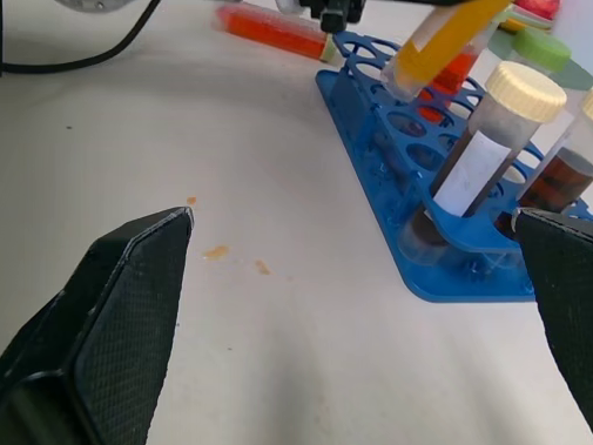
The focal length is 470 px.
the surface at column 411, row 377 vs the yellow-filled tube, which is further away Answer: yellow-filled tube
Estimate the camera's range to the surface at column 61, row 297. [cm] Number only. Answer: 6.4
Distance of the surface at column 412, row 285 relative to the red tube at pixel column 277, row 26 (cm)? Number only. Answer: 28.2
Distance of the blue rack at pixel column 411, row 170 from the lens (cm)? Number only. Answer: 25.6
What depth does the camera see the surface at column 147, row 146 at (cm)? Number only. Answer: 27.0
